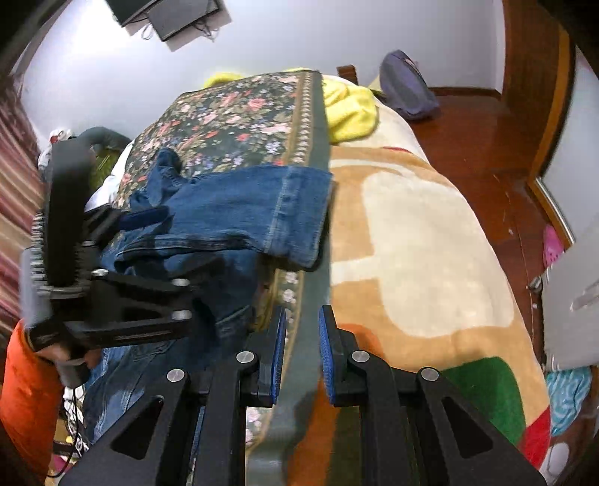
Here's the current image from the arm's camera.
* **depth at point 135,101 (cm):** 102
* **shallower of point 410,308 and point 265,113:** point 410,308
* **camera proximity point 388,80 vs point 378,313:** point 378,313
* **distant one of point 138,247, point 274,111:** point 274,111
* **real distance point 274,111 to point 388,80 (cm):** 113
